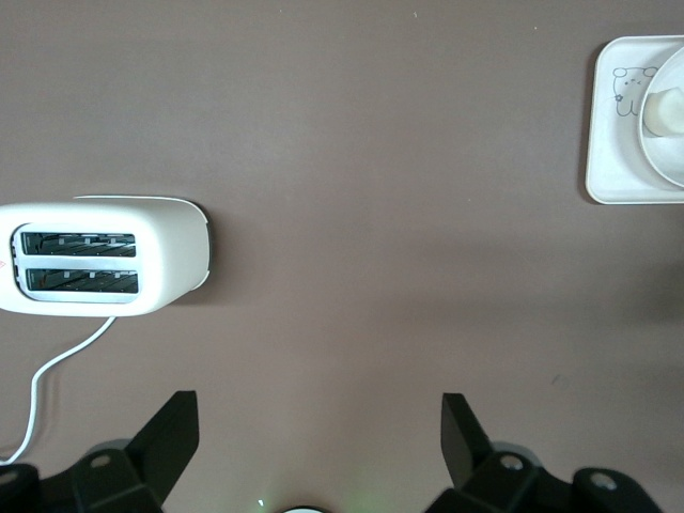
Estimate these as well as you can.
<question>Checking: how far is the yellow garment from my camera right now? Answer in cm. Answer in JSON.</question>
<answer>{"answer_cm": null}</answer>
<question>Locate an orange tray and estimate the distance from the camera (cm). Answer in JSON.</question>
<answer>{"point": null, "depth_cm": null}</answer>
<question>Locate the tray and estimate the distance from the camera (cm). Answer in JSON.</question>
<answer>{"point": [609, 140], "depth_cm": 58}</answer>
<question>What is the distance between the camera and the surface at column 60, row 260? Answer in cm. Answer in JSON.</question>
<answer>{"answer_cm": 46}</answer>
<question>does the surface at column 64, row 223 exceed 18 cm in distance from the camera
Answer in JSON.</question>
<answer>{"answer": true}</answer>
